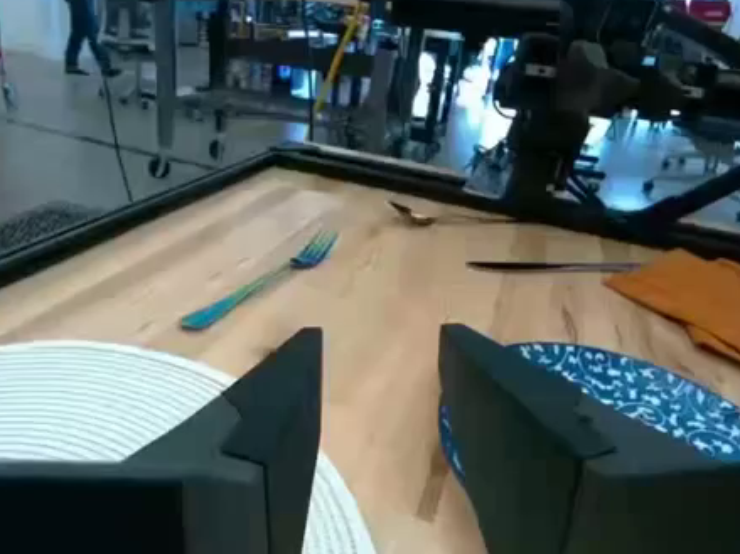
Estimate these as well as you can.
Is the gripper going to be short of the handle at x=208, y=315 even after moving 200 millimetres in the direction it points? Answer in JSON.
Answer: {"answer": true}
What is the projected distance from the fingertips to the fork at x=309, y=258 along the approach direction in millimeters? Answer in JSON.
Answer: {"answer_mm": 397}
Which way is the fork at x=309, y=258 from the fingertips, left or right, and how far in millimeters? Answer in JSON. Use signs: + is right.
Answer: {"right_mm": -36}
